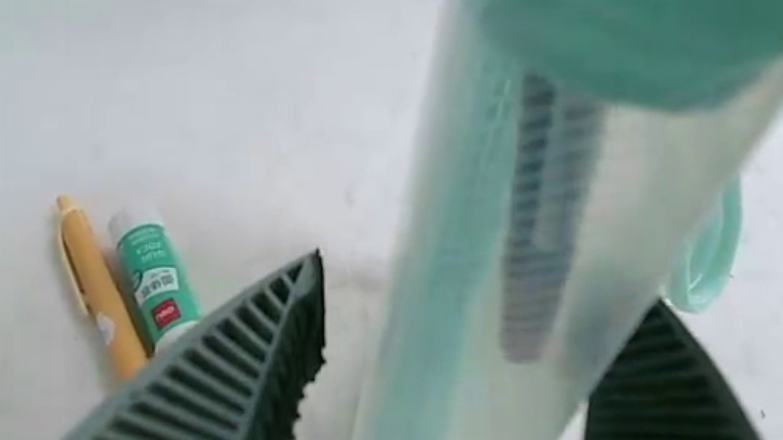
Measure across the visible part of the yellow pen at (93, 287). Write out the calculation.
Real size ≈ 1.6 cm
Edges: (77, 295), (113, 279)
Size in the image = sqrt((113 - 77)^2 + (295 - 279)^2) = 39 px
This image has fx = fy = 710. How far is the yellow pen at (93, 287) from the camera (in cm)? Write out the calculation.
Depth = focal length * real size / size in the image = 710 * 1.6 / 39 = 29.1 cm
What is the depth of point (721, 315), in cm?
26.5
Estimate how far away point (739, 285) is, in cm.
27.4
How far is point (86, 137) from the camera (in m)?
0.340
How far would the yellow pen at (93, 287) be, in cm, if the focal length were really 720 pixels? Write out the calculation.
Depth = focal length * real size / size in the image = 720 * 1.6 / 39 = 29.5 cm
